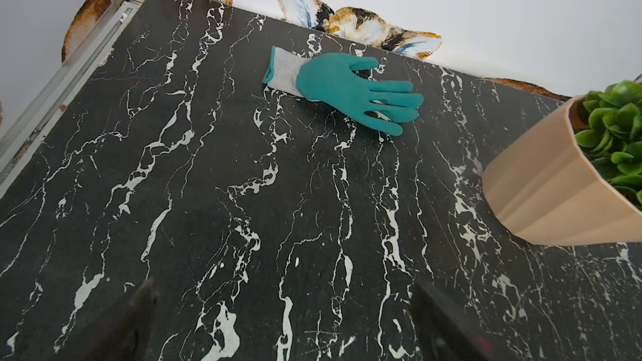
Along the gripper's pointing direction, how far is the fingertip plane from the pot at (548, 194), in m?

0.148

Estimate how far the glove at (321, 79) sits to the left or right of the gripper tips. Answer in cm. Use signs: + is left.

-4.9

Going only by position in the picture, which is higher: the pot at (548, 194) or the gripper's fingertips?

the pot at (548, 194)

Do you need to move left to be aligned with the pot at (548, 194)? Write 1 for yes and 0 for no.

0

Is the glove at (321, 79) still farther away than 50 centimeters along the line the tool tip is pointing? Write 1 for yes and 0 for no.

0

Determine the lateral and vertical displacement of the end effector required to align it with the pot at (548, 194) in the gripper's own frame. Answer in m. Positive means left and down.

[-0.259, 0.067]

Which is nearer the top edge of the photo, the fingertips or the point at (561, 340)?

the fingertips

